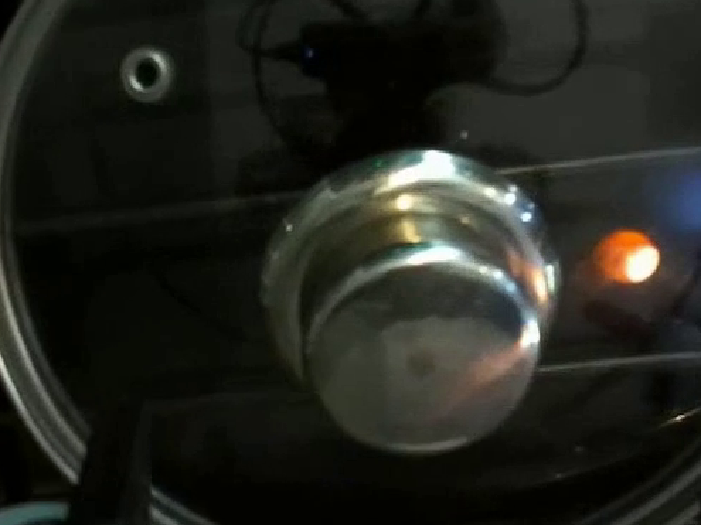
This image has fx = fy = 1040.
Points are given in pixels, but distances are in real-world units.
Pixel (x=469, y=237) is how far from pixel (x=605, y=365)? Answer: 7.0 centimetres
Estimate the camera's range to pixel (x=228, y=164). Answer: 24.1 centimetres
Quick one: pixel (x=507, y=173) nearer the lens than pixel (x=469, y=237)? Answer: No
